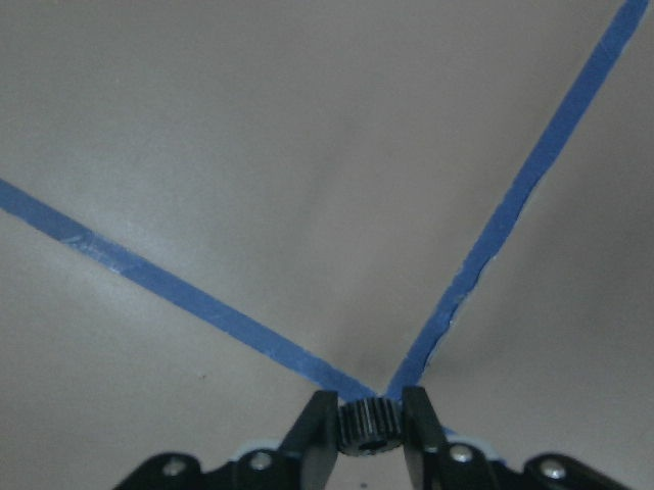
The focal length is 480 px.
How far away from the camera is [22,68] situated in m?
0.179

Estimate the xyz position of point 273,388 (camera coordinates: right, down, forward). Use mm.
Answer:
(-22, 57, 190)

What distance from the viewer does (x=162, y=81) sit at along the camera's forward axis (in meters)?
0.180

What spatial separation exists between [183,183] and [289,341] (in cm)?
7.4

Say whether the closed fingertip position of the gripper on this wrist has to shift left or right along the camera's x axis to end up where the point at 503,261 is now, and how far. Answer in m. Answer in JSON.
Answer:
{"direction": "right", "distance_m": 0.057}

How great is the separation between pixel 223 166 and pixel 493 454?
0.158 meters

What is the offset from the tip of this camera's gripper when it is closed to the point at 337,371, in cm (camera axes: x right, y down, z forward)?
(-0.8, -0.7, 3.0)

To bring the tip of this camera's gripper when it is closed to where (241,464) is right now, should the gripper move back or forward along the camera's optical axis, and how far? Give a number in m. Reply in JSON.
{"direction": "back", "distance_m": 0.054}

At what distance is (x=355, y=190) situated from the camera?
0.185 meters

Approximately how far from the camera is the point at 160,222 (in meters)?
0.184

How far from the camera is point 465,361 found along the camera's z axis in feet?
0.628

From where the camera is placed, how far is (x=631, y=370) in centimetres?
19.3

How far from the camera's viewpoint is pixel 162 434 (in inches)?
7.50

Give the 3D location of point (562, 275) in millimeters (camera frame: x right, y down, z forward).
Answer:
(93, 12, 190)

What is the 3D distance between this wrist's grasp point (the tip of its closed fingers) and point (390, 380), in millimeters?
34

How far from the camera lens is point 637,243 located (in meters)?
0.189

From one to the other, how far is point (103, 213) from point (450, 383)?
0.152m

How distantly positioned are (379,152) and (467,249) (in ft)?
0.169

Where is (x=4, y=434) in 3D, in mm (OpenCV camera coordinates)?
(-130, 76, 189)

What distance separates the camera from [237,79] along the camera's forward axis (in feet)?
0.594

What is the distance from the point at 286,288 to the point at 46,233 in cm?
9.5

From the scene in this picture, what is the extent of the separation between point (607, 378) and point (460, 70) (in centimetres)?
13.7
